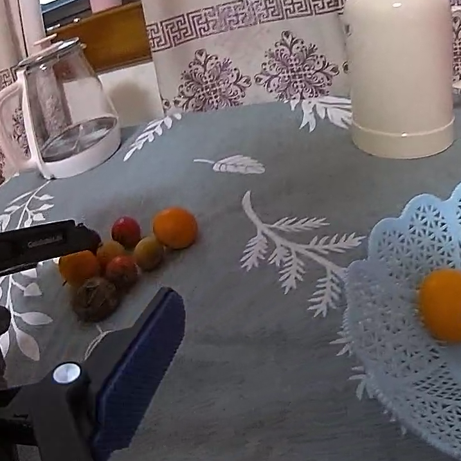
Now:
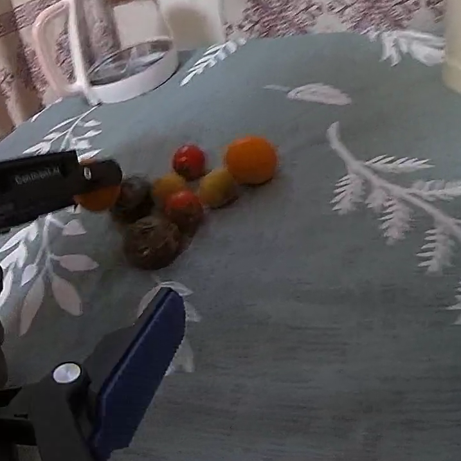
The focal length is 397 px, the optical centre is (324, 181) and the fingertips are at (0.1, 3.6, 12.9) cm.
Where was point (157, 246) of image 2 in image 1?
[99, 303]
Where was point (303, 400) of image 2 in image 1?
[208, 420]
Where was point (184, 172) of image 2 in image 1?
[121, 240]
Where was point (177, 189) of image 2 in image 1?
[114, 255]
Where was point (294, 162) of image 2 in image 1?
[212, 229]
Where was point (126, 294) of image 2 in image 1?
[75, 342]
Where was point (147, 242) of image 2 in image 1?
[91, 299]
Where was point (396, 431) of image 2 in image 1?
[283, 443]
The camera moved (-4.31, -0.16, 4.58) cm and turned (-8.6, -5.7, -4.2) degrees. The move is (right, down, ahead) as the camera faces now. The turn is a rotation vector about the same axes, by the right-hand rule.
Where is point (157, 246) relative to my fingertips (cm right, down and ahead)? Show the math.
Match in image 1: (99, 303)
Lens distortion: too large to triangulate
Depth ≈ 23.1 cm
Right of the camera ≈ -10.4 cm
Down from the camera ≈ 4.1 cm
Offset = (right, down, depth) - fingertips = (-10.4, 4.1, 23.1) - (0.1, 3.6, 12.9) = (-10.5, 0.5, 10.2) cm
Between the fingers? no
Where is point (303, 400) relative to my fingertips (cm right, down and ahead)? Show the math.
Match in image 1: (208, 420)
Lens distortion: too large to triangulate
Depth ≈ 16.1 cm
Right of the camera ≈ -0.9 cm
Down from the camera ≈ 10.0 cm
Offset = (right, down, depth) - fingertips = (-0.9, 10.0, 16.1) - (0.1, 3.6, 12.9) = (-1.0, 6.4, 3.2) cm
Between the fingers? no
